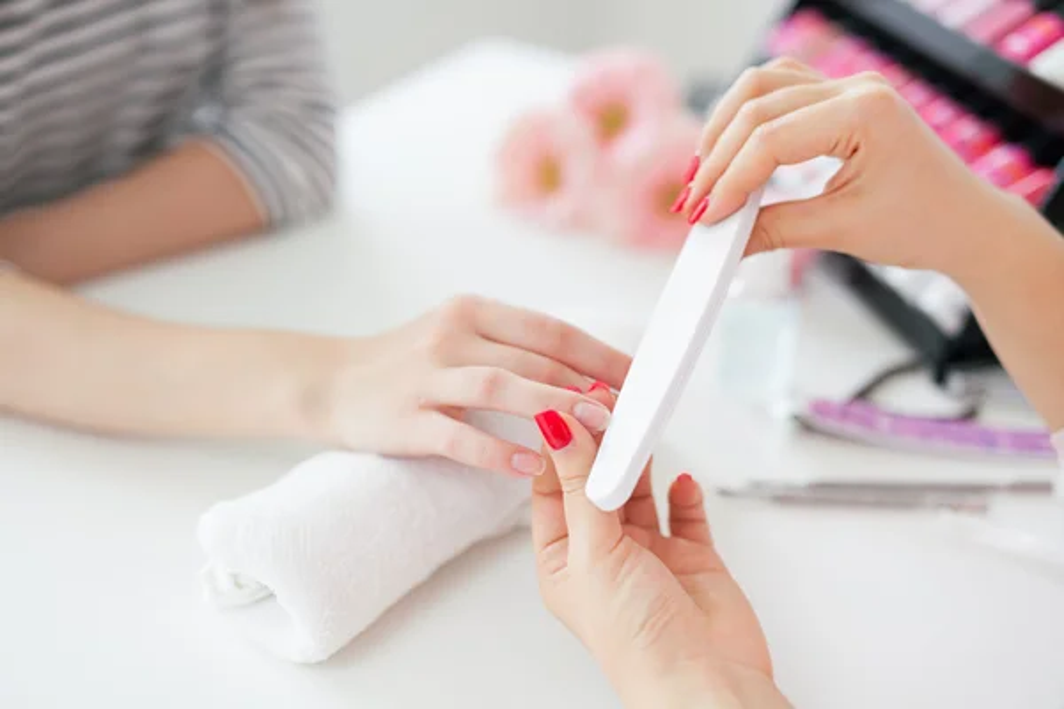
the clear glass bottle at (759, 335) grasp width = 0.04 meters
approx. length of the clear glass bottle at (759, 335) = 0.08 meters
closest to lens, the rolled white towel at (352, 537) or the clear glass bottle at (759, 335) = the rolled white towel
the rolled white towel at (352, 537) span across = 0.07 meters
